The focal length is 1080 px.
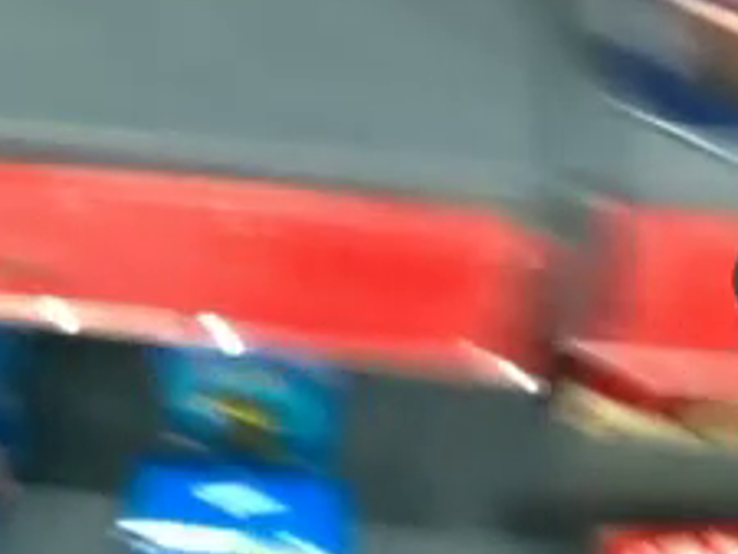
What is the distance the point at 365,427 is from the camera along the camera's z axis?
2.343 ft

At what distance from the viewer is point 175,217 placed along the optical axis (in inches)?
11.32

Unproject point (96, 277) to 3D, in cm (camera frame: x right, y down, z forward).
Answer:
(-7.7, 0.0, 29.6)

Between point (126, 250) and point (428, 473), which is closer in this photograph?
point (126, 250)

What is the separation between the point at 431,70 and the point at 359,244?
5.5 cm

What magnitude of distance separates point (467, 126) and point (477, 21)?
43mm

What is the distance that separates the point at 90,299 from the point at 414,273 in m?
0.092

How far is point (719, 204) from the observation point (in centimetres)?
29.6

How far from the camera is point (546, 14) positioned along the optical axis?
0.324m

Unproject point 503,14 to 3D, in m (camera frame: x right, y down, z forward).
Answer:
(0.038, -0.078, 0.323)

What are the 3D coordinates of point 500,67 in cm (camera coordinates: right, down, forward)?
(3.6, -6.0, 31.0)

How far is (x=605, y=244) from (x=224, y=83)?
11.3 cm

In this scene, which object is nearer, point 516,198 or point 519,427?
point 516,198

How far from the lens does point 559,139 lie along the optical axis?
29.6 centimetres

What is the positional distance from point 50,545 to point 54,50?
417 millimetres

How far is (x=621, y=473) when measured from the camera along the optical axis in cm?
71.6

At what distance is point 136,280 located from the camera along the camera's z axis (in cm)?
29.7

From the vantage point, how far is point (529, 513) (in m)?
0.693

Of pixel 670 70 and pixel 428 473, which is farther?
pixel 428 473

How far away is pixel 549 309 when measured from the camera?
1.009ft

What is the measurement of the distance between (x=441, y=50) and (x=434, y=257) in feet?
0.201
